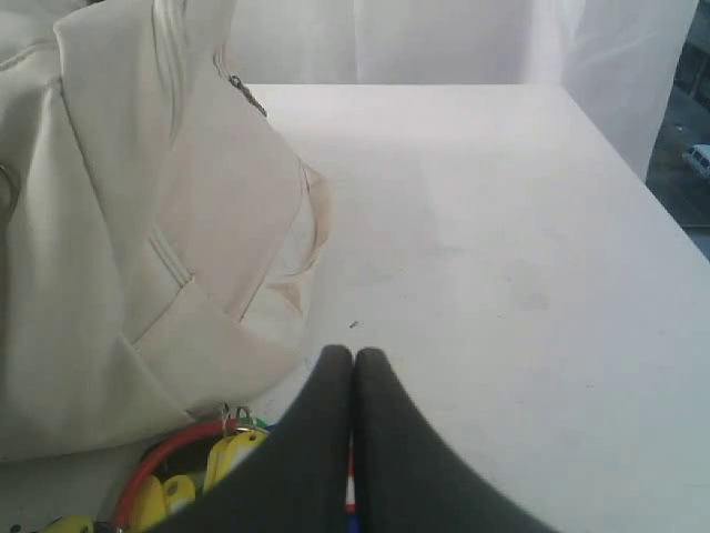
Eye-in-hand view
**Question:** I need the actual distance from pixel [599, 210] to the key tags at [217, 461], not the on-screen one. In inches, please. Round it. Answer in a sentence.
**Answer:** A straight line from pixel [599, 210] to the key tags at [217, 461] would be 14 inches long.

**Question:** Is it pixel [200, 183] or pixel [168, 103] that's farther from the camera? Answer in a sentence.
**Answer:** Between pixel [200, 183] and pixel [168, 103], the more distant from the lens is pixel [200, 183].

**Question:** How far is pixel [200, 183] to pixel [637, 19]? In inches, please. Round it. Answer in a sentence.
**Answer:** Going straight from pixel [200, 183] to pixel [637, 19] covers 24 inches.

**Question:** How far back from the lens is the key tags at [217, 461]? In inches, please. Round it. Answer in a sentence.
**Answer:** From the viewpoint of this photo, the key tags at [217, 461] is 11 inches away.

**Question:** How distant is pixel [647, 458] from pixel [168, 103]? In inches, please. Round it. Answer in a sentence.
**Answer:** The distance from pixel [168, 103] to pixel [647, 458] is 11 inches.

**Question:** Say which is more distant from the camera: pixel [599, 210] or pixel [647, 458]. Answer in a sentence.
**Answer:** As for pixel [599, 210] and pixel [647, 458], the farther away is pixel [599, 210].

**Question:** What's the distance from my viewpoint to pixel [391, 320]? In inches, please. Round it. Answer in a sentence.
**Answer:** From the viewpoint of this photo, pixel [391, 320] is 14 inches away.

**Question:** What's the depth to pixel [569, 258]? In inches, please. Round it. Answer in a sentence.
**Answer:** The range from the camera to pixel [569, 258] is 16 inches.

